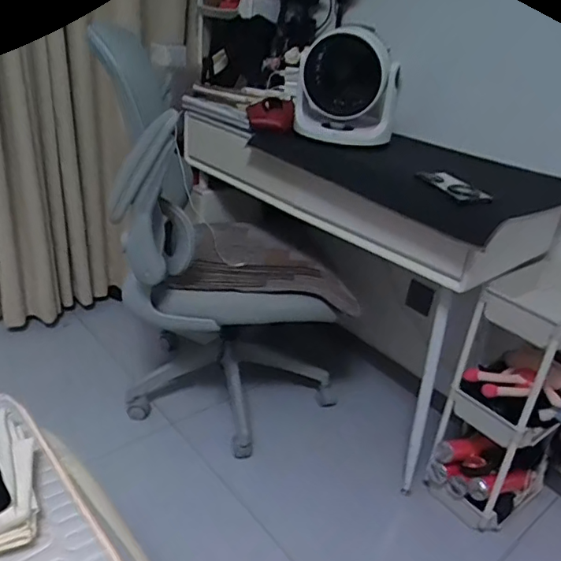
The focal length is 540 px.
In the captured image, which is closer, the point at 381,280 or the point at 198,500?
the point at 198,500

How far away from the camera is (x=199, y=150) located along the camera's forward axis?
60.78 inches

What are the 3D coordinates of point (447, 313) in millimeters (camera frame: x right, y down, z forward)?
(347, 70, 1118)

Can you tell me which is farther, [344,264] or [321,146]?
[344,264]

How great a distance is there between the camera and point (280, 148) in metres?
1.322

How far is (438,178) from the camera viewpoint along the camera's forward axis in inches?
42.07

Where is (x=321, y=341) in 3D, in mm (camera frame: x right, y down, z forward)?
(144, 212, 1865)

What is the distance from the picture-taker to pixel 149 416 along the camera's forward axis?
149.7cm

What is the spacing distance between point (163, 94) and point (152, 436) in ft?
3.009

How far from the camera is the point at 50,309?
70.37 inches

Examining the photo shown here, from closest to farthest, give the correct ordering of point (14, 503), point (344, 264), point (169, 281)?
1. point (14, 503)
2. point (169, 281)
3. point (344, 264)

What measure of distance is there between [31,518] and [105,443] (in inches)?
34.45

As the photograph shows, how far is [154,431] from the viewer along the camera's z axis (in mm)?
1470

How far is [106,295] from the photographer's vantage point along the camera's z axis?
76.70 inches

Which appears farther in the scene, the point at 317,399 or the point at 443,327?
the point at 317,399

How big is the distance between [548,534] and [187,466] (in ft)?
3.045

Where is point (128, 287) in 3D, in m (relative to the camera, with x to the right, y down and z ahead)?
(-0.361, 0.018, 1.271)

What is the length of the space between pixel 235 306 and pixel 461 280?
507 millimetres

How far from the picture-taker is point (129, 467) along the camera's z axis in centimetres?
143.1

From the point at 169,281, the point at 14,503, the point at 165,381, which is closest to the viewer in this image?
the point at 14,503

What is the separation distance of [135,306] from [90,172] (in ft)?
2.161

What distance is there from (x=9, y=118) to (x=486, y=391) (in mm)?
1435

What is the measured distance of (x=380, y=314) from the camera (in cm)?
169.5
